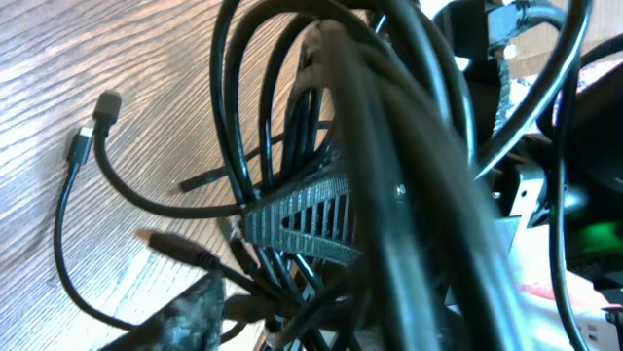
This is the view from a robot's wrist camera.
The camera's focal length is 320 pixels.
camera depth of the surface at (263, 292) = 0.143 m
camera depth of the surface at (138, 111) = 0.289 m
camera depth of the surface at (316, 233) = 0.135 m
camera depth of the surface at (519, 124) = 0.094 m
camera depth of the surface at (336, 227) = 0.137 m
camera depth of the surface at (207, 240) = 0.342 m
